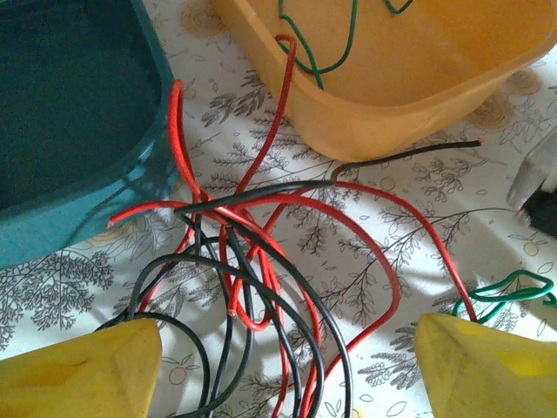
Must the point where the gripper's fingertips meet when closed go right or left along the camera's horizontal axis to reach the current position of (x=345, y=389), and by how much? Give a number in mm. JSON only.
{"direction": "right", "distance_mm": 28}

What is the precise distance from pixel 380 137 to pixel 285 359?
0.398 ft

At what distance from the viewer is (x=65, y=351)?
0.073m

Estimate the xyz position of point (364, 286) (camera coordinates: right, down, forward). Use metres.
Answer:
(0.046, 0.043, 0.186)

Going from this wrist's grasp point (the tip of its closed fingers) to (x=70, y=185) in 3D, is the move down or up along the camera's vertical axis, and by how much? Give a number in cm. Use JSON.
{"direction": "up", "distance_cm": 4.4}

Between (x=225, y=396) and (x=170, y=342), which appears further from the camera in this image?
(x=170, y=342)

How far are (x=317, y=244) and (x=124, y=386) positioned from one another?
134 millimetres

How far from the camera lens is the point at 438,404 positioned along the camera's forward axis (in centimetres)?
8.2

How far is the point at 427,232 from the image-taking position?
19.8cm

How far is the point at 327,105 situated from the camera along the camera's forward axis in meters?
0.153

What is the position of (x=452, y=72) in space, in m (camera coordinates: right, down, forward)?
(0.123, -0.099, 0.242)

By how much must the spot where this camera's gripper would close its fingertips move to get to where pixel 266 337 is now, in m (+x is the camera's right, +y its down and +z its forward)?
(-0.009, 0.032, 0.082)

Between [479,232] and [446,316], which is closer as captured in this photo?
[446,316]

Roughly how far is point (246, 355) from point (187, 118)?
15.4 centimetres

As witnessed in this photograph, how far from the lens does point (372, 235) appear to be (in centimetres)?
19.8

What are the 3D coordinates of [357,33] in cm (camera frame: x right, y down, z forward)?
(5.8, -13.4, 25.6)

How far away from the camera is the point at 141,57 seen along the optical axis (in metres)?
0.242

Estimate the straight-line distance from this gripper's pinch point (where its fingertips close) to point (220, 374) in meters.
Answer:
0.090

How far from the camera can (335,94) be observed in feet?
0.764

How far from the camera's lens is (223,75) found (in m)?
0.244

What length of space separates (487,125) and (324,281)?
157 millimetres

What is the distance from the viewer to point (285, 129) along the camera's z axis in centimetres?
22.6

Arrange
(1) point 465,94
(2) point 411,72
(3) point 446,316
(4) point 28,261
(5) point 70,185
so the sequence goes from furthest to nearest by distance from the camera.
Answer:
1. (2) point 411,72
2. (4) point 28,261
3. (1) point 465,94
4. (5) point 70,185
5. (3) point 446,316

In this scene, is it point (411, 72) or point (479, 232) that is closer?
point (479, 232)

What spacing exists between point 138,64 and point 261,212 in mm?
144

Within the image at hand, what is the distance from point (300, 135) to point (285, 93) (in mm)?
56

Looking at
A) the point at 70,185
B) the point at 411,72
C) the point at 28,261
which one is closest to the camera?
the point at 70,185
